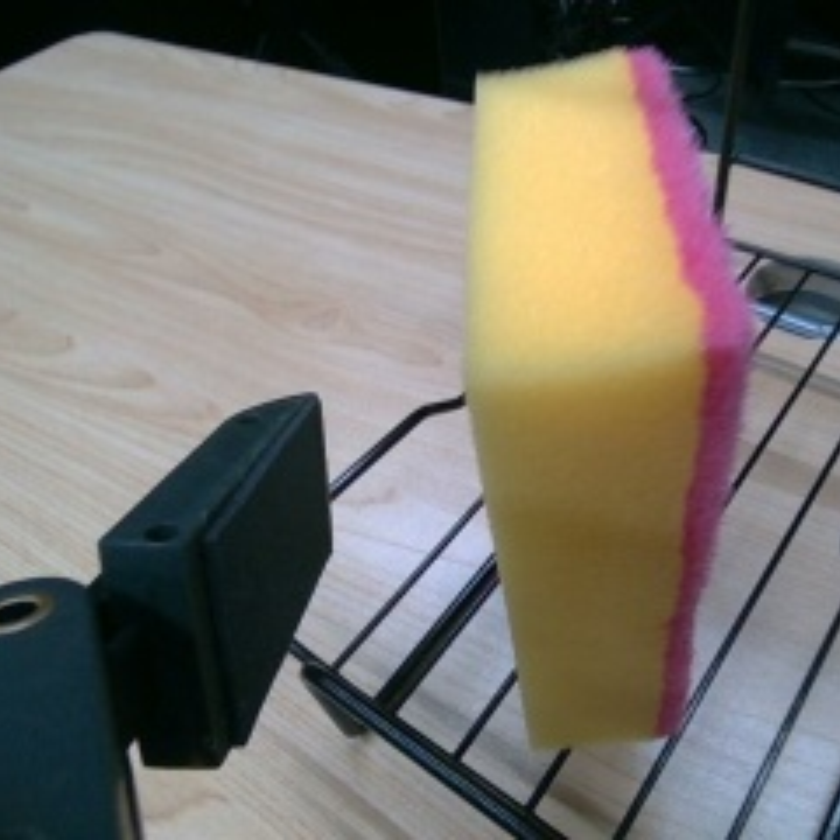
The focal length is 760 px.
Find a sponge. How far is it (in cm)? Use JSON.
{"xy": [607, 316], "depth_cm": 7.7}
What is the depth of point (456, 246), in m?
0.334
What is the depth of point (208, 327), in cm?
31.1
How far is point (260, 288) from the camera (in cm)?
32.6
